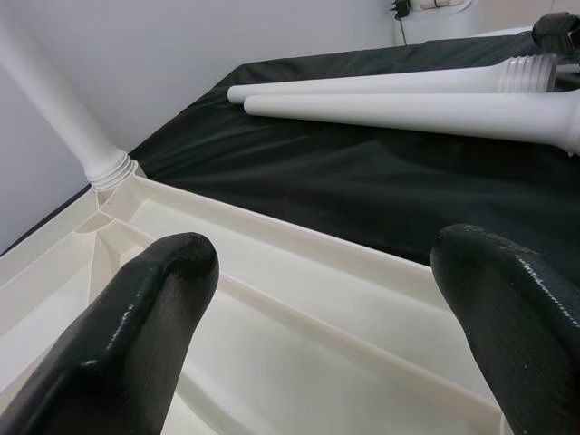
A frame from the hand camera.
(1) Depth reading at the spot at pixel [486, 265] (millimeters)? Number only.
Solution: 76
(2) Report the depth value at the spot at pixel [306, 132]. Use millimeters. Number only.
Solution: 392
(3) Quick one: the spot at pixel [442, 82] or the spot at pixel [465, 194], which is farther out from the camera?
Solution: spot at pixel [442, 82]
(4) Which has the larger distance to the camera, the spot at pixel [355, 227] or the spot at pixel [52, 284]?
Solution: spot at pixel [52, 284]
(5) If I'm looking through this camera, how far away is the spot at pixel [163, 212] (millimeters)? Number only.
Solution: 336
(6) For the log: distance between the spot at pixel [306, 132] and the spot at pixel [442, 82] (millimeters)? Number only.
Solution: 140
